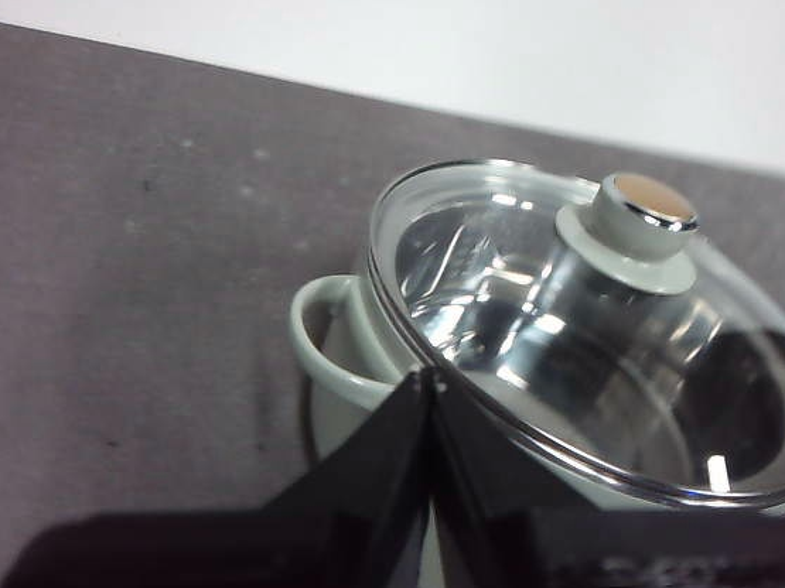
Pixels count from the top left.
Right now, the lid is 27.7 centimetres from the gripper tips.
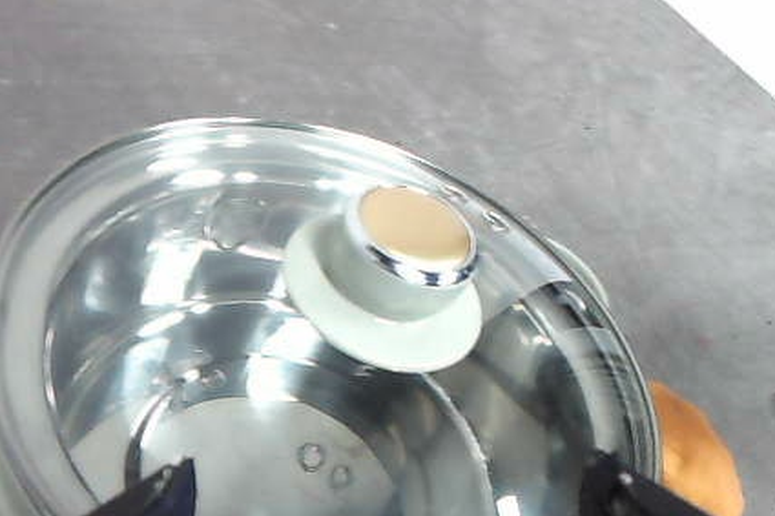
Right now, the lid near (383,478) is 25.0 centimetres from the gripper tips.
